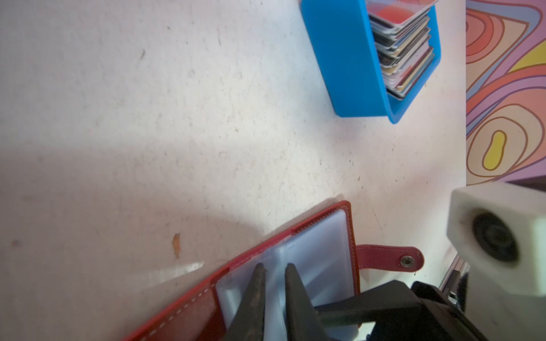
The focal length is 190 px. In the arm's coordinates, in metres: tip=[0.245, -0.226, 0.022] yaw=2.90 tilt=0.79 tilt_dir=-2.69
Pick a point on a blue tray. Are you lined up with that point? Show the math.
Blue tray: pixel (336, 20)
Spot straight below the gripper: (257, 266)
Error right in the image ≈ 0.035 m
Error up in the image ≈ 0.127 m
Image right, in the arm's axes = (cos(yaw), sin(yaw)) = (cos(2.90), sin(2.90)) = (-0.971, 0.239)
Image up, in the arm's axes = (-sin(yaw), cos(yaw)) = (-0.239, -0.971)
Move = error right × image right + error up × image up = 0.035 × (-0.971, 0.239) + 0.127 × (-0.239, -0.971) = (-0.064, -0.115) m
Target = tip + move = (0.245, -0.226) + (-0.064, -0.115) = (0.181, -0.341) m
Distance to move = √((-0.064)² + (-0.115)²) = 0.132 m
Lined up (within 0.02 m)? 0.132 ≥ 0.02, so no
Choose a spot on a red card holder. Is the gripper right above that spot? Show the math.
Red card holder: pixel (190, 320)
Spot straight below the gripper: (257, 266)
Error right in the image ≈ -0.035 m
Error up in the image ≈ -0.011 m
Image right, in the arm's axes = (cos(yaw), sin(yaw)) = (cos(2.90), sin(2.90)) = (-0.971, 0.239)
Image up, in the arm's axes = (-sin(yaw), cos(yaw)) = (-0.239, -0.971)
Move = error right × image right + error up × image up = -0.035 × (-0.971, 0.239) + (-0.011) × (-0.239, -0.971) = (0.037, 0.002) m
Target = tip + move = (0.245, -0.226) + (0.037, 0.002) = (0.282, -0.224) m
Distance to move = √(0.037² + 0.002²) = 0.037 m
Lined up (within 0.02 m)? 0.037 ≥ 0.02, so no
